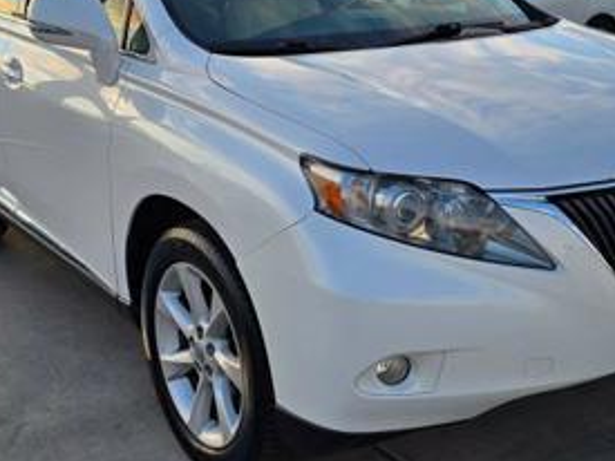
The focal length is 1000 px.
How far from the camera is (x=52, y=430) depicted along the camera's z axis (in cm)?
343

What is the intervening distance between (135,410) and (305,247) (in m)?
1.37

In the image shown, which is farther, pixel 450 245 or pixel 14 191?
pixel 14 191

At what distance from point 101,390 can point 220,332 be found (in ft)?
3.20

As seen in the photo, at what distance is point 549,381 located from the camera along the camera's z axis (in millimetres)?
2513

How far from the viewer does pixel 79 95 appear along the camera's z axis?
11.5 ft

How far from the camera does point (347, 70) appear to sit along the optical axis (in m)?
2.95

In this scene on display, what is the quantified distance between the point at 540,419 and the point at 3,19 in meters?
2.76

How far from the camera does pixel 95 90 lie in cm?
341

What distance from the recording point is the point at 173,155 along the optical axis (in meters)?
2.92

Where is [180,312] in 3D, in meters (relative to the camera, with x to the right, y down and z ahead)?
(-0.39, 0.25, 3.09)

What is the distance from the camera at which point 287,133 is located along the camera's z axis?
8.49ft

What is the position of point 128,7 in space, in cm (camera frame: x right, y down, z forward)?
(-60, -74, 334)

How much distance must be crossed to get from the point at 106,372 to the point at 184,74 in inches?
53.7

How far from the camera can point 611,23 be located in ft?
36.4

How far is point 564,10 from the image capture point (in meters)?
10.6

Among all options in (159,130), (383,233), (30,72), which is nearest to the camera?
(383,233)

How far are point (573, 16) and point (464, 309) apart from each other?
8981mm

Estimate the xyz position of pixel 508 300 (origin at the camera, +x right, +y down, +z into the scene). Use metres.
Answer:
(0.48, 0.17, 2.41)

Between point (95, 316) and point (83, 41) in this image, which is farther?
point (95, 316)

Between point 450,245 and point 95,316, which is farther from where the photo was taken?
point 95,316

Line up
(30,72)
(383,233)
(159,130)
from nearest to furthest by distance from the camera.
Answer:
(383,233) → (159,130) → (30,72)

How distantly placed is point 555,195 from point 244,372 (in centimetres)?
95
